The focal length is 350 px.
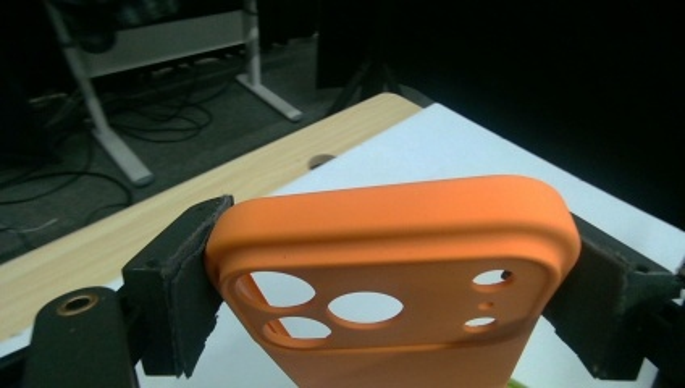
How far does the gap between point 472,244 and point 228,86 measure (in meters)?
1.979

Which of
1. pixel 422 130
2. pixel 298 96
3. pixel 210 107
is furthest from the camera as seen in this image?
pixel 298 96

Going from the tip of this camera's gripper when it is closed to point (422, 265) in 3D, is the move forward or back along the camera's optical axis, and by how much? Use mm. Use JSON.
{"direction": "back", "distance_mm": 48}

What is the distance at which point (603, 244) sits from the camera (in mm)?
72

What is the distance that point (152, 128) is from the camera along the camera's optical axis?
1536mm

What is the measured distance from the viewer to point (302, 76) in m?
2.028

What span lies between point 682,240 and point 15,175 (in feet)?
5.925

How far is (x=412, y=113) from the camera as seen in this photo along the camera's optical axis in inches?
23.94

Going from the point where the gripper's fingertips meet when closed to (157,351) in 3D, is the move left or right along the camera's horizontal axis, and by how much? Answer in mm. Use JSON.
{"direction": "left", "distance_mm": 47}

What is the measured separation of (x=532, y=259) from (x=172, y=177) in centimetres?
146.6

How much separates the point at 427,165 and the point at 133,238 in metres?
0.360

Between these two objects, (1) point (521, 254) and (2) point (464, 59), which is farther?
(2) point (464, 59)

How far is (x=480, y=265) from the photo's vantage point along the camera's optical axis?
0.211 ft

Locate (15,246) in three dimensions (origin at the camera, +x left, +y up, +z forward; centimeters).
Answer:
(101.0, -16.2, 107.4)

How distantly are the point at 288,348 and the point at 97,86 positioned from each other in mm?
2003

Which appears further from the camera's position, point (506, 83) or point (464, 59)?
point (464, 59)

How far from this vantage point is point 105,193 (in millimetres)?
1258

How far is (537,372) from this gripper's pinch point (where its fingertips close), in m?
0.279

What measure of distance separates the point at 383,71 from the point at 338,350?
5.444 ft

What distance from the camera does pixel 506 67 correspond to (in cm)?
116.9

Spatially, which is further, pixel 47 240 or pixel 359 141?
pixel 47 240

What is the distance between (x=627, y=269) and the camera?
6.4cm

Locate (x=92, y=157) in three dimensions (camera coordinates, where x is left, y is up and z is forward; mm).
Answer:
(982, 144, 1368)

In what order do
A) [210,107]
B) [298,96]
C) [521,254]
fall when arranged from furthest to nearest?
[298,96] → [210,107] → [521,254]

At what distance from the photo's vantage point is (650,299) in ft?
0.213

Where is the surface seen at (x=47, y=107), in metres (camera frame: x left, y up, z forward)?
(1.299, 0.382, 1.532)

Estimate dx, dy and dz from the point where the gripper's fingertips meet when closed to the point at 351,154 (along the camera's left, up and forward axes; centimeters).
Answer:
(-0.2, 6.1, 35.7)
